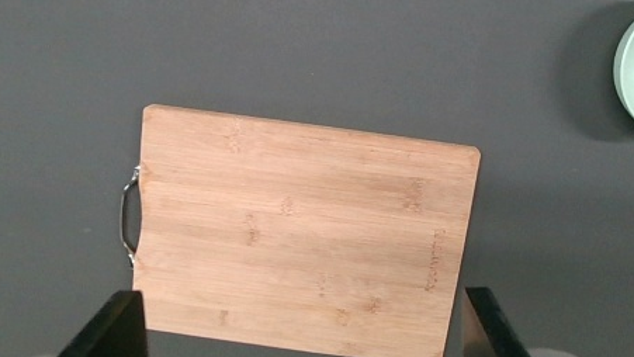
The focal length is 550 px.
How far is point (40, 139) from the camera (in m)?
0.551
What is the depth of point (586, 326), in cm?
56.9
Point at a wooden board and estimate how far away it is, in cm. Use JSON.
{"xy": [302, 238], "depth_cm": 55.1}
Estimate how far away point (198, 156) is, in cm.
53.9
